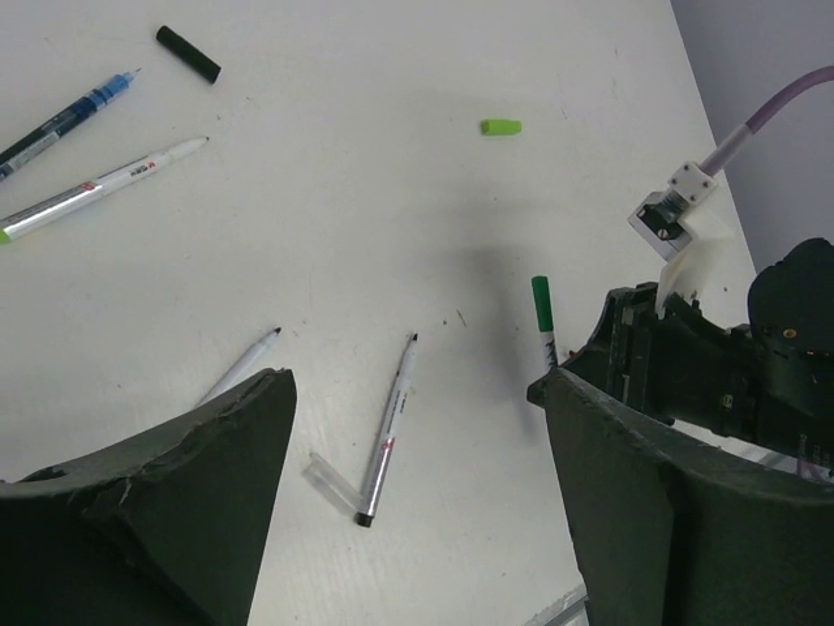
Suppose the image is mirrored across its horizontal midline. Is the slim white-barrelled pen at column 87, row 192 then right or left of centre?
left
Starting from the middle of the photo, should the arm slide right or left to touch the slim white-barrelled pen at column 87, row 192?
left
